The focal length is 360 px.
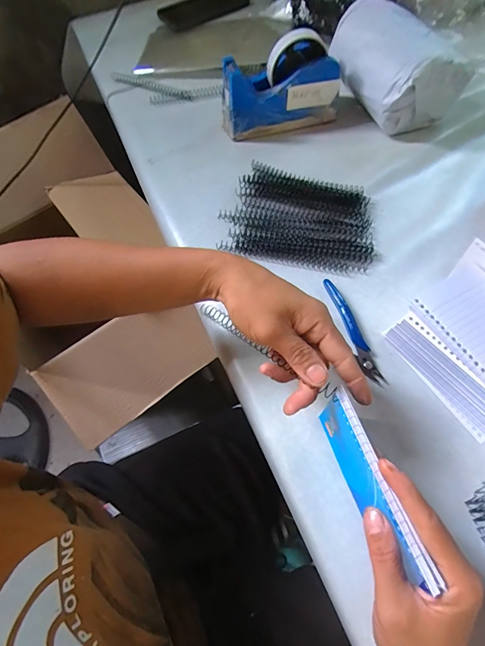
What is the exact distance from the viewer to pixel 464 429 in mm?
328

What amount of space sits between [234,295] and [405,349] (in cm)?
18.7

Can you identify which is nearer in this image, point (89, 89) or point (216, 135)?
point (216, 135)

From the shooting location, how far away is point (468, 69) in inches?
17.72

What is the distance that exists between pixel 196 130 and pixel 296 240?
0.848ft

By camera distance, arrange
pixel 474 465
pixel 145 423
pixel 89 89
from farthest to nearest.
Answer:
pixel 145 423, pixel 89 89, pixel 474 465

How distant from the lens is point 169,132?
21.18 inches

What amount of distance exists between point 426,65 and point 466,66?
5.9 cm

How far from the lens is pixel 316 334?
26.9 cm

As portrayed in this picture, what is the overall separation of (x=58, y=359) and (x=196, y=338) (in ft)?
0.651

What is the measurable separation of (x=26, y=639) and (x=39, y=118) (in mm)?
706

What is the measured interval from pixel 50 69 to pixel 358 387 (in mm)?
1015

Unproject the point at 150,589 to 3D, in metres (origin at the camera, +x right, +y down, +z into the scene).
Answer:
(-0.073, 0.213, 0.287)

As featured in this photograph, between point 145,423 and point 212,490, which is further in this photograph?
point 145,423

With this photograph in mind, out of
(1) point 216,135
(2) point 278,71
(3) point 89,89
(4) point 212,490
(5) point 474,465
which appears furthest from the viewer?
(3) point 89,89

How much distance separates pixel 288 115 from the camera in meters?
0.509

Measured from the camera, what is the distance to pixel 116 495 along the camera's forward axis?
415mm

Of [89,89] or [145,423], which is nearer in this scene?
[89,89]

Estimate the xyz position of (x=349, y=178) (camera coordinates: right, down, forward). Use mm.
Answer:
(144, -194, 483)

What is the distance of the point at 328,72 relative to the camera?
0.477 meters

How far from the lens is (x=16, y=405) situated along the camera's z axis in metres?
1.142

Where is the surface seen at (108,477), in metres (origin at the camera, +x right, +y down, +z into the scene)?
(-0.163, 0.187, 0.436)

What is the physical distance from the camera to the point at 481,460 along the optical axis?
1.030 feet
